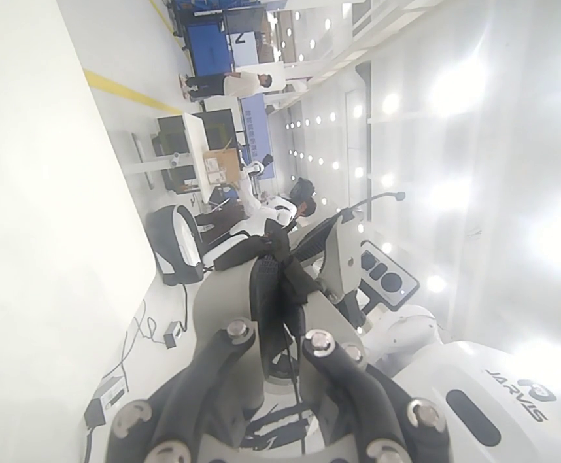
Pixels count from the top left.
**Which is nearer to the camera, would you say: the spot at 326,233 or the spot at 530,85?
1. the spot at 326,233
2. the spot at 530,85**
1

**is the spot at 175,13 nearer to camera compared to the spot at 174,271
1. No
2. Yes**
1

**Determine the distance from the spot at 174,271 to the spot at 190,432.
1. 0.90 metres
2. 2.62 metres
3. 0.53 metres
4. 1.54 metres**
2

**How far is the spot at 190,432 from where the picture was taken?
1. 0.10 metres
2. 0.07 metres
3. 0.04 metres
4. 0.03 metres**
2

